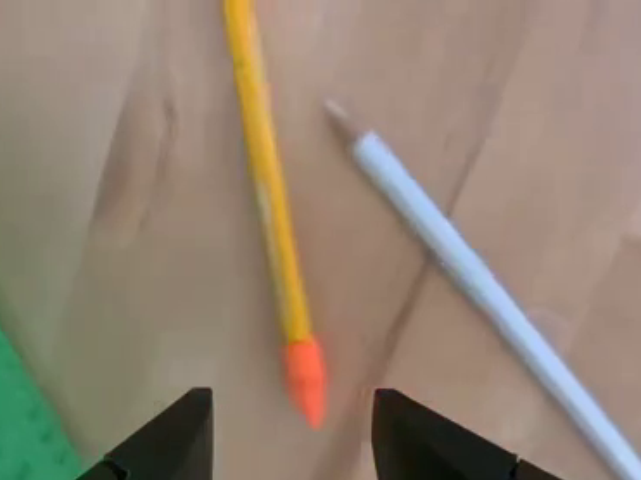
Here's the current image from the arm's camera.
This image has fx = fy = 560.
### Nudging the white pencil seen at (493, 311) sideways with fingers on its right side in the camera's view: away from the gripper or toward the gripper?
Toward the gripper

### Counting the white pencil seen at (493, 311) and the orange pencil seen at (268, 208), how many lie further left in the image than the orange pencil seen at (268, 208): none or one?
None

